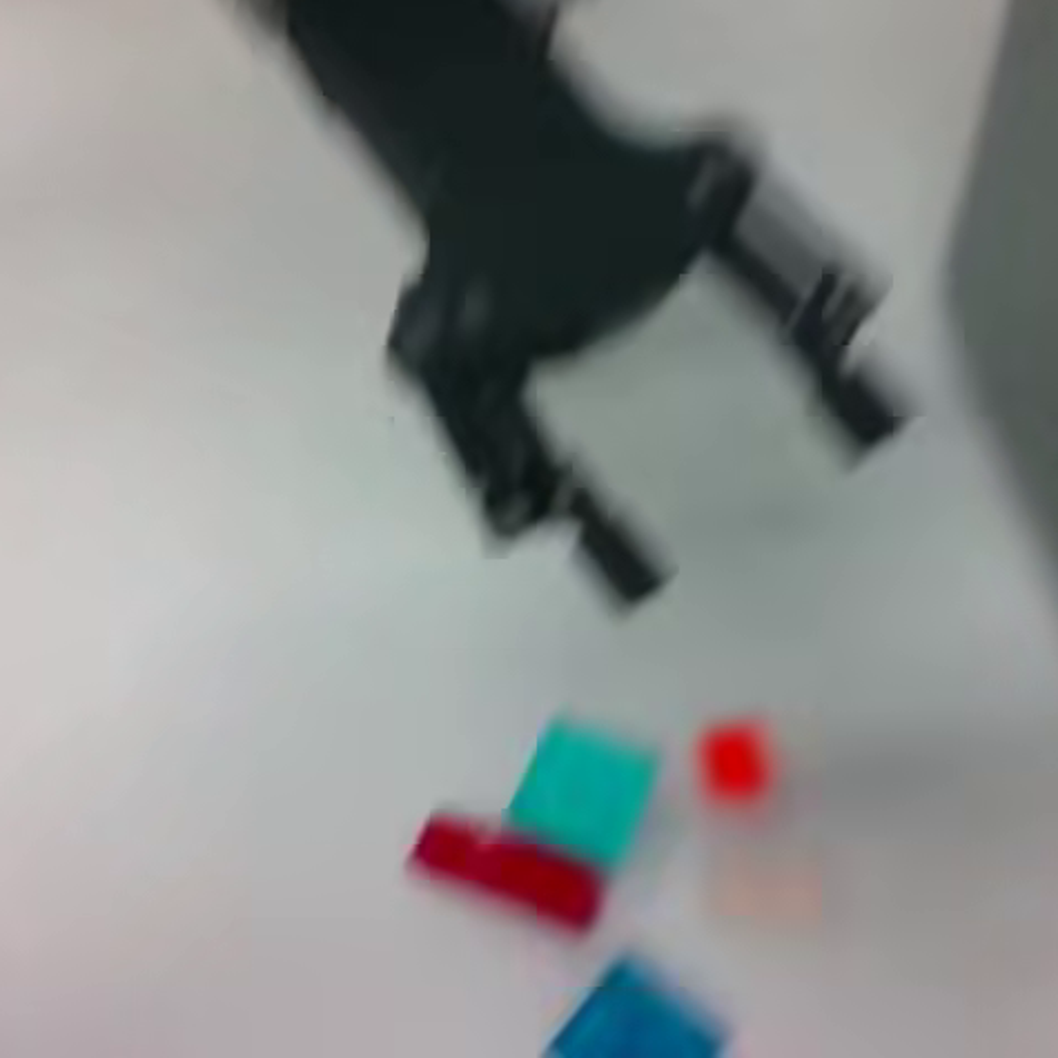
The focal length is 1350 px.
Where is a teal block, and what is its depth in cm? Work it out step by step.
Location: (589, 780)
Edge pixels: (528, 767), (643, 816)
Span in pixels = √((643 − 528)² + (816 − 767)²) = 125 px
Actual span ≈ 3.3 cm
Distance = focal length × actual span ÷ span in pixels = 1350 × 3.3 ÷ 125 = 35.6 cm
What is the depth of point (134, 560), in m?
0.419
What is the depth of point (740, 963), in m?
0.343
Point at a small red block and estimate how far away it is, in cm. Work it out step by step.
Location: (520, 869)
Edge pixels: (424, 833), (600, 902)
Span in pixels = √((600 − 424)² + (902 − 833)²) = 189 px
Actual span ≈ 5.0 cm
Distance = focal length × actual span ÷ span in pixels = 1350 × 5.0 ÷ 189 = 35.7 cm
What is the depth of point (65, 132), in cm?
53.5
